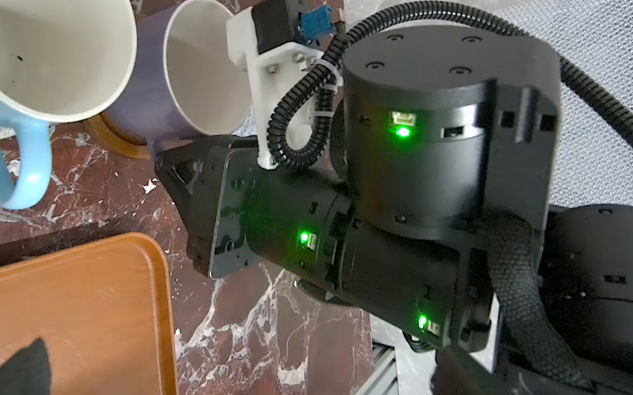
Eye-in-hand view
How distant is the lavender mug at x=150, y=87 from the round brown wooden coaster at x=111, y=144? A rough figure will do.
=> Straight line: 0.07 meters.
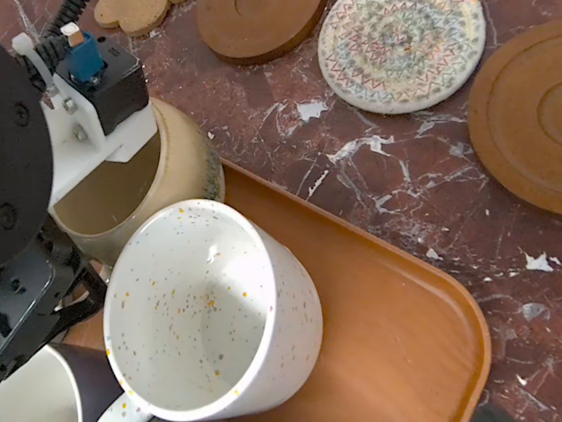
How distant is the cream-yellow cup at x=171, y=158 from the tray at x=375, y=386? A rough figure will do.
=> Straight line: 0.16 meters.
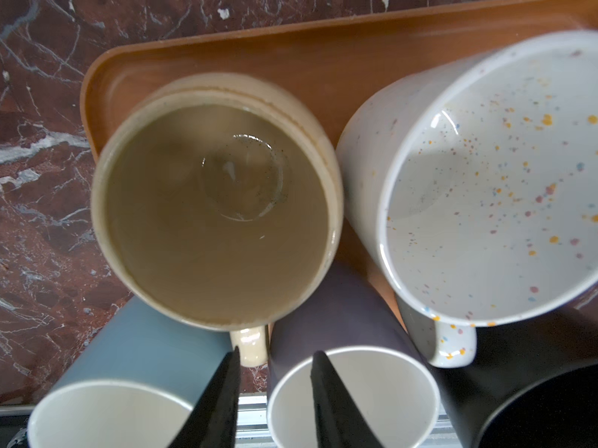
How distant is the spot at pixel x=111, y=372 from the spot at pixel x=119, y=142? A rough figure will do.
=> Straight line: 0.08 meters.
